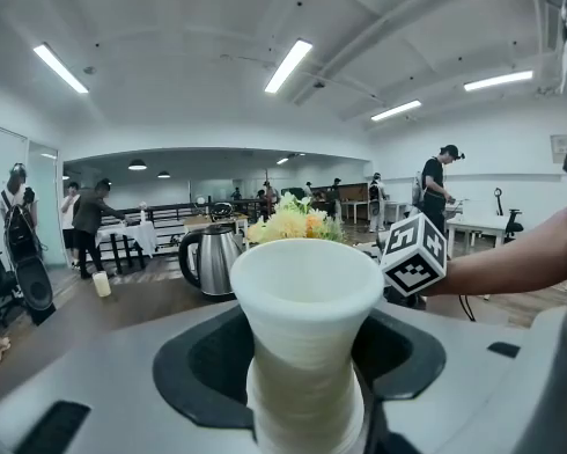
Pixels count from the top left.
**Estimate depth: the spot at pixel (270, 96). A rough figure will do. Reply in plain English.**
I'd estimate 3.3 meters.

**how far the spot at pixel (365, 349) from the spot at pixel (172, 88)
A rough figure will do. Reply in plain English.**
I get 4.2 meters.

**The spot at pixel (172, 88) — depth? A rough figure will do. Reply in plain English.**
Close to 2.5 meters.

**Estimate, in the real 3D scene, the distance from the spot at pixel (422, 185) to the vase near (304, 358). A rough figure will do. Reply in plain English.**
Somewhere around 2.3 meters.

